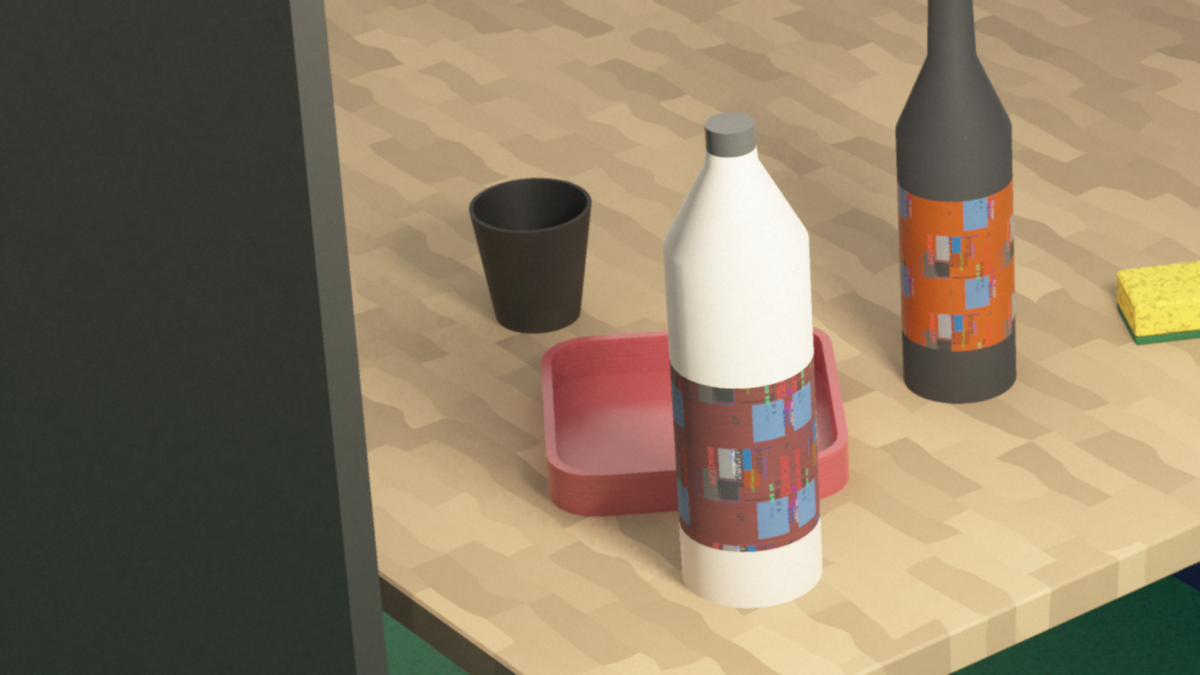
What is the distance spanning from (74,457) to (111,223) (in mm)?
207

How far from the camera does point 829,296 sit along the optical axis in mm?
3202

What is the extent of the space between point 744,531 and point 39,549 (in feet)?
1.429

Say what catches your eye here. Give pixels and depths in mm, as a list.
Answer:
- bottle (742, 380): 2766 mm

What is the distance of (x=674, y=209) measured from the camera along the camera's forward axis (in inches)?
131.35

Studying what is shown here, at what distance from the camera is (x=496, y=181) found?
3.395m

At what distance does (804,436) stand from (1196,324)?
418 millimetres

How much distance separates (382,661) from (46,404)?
0.343 m

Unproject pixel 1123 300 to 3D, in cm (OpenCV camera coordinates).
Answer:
(35.7, -2.5, 313.2)

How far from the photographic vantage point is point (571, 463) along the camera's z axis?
300.9cm

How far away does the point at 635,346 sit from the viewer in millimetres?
3103

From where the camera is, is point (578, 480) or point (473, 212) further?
point (473, 212)

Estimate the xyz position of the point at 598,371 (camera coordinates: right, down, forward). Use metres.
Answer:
(-0.001, 0.023, 3.111)

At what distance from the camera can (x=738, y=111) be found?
3478 mm

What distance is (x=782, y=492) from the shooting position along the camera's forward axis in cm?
280.9

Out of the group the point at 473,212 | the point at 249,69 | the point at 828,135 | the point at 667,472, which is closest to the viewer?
the point at 249,69

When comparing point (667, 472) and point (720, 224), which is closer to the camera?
point (720, 224)

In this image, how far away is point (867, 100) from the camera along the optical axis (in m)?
3.480
